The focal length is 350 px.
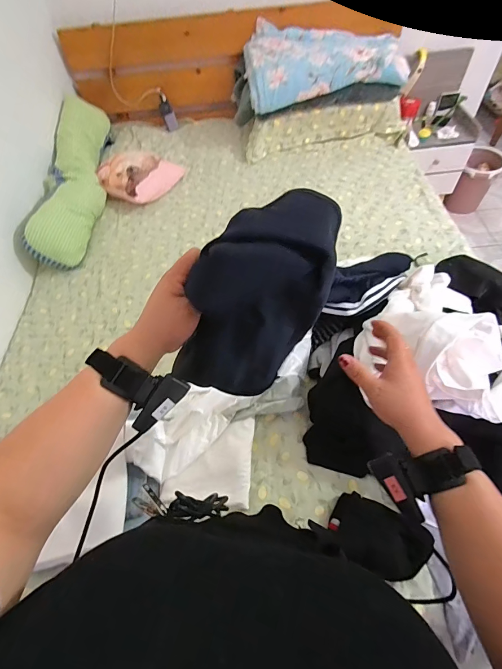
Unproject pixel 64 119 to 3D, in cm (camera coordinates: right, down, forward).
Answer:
(-73.1, -84.4, 135.8)

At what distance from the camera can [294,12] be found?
55.19 inches

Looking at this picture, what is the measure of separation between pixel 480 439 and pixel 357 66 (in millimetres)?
1275

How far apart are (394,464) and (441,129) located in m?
1.764

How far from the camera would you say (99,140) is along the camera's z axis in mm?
1457

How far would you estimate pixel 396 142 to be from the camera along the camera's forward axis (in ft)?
4.598

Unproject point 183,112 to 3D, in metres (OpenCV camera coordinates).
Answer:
(-0.321, -1.058, 1.650)

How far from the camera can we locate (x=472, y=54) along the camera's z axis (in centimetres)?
148.8

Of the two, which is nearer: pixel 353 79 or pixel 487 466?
pixel 487 466

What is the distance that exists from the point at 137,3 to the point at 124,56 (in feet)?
0.649

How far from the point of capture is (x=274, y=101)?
1309 millimetres

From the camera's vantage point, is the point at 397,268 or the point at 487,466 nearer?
the point at 487,466

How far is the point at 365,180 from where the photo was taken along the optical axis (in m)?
1.328

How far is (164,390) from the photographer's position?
0.376 meters

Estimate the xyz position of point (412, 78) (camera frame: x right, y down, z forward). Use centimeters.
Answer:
(70.1, -111.2, 150.1)

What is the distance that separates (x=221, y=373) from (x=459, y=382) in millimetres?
471

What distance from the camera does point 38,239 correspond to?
3.605 feet

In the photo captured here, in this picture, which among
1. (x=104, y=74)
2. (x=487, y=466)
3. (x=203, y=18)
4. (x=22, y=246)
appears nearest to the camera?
(x=487, y=466)

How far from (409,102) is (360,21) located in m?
0.394

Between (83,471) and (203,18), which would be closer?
(83,471)

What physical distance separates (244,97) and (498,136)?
168.6 cm

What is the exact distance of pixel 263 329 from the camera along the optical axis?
414mm

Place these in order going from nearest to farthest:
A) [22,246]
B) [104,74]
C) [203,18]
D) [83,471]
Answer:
[83,471], [22,246], [203,18], [104,74]
